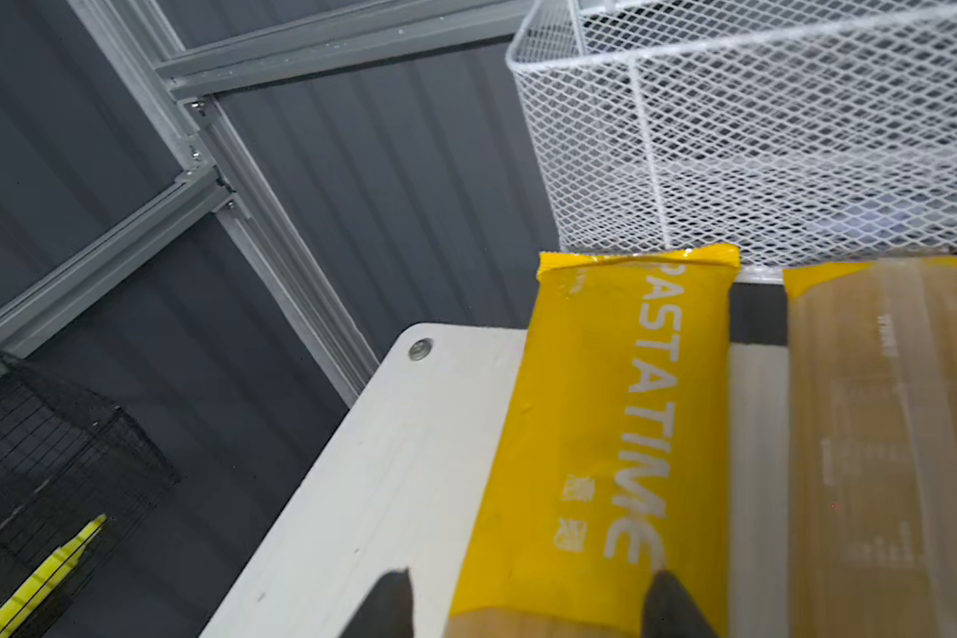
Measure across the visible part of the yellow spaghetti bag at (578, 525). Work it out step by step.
Actual span: about 7.2 cm
Opposite edges: (484, 500), (725, 564)
Apparent span = sqrt((725 - 484)^2 + (564 - 500)^2) = 249 px
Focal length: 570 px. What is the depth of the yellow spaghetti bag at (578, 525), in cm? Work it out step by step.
Depth = focal length * actual span / apparent span = 570 * 7.2 / 249 = 16.5 cm
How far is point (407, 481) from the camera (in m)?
0.234
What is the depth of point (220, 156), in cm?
56.8
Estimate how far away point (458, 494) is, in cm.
22.1
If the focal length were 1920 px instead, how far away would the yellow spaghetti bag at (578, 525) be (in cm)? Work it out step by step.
Depth = focal length * actual span / apparent span = 1920 * 7.2 / 249 = 55.5 cm
